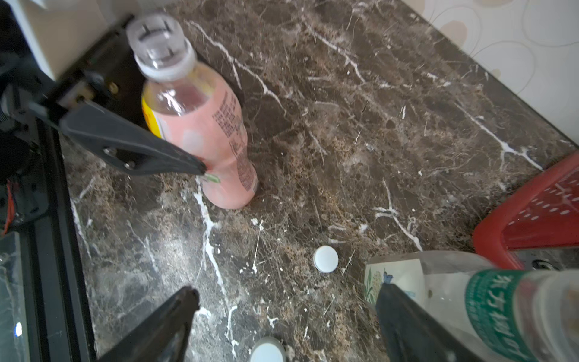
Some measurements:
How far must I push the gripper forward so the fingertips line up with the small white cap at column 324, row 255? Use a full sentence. Counting only the direction the gripper points, the small white cap at column 324, row 255 is ahead of the jaw tips by 12.5 cm.
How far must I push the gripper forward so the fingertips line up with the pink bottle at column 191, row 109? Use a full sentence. Counting only the direction the gripper points, the pink bottle at column 191, row 109 is ahead of the jaw tips by 7.7 cm.
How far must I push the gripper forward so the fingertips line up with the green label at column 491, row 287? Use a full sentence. Counting only the direction the gripper points, the green label at column 491, row 287 is ahead of the jaw tips by 0.8 cm.
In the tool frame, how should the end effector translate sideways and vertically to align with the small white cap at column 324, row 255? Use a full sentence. The sideways and vertical offset from the gripper's axis to the small white cap at column 324, row 255 is 4.3 cm to the right and 10.4 cm down.
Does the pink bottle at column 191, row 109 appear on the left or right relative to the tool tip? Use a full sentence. Compared with the jaws, the pink bottle at column 191, row 109 is off to the left.
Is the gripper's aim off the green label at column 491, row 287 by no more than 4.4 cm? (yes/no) No
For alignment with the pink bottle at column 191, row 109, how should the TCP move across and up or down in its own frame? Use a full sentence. The alignment correction needed for the pink bottle at column 191, row 109 in gripper coordinates is 6.6 cm to the left and 6.7 cm up.
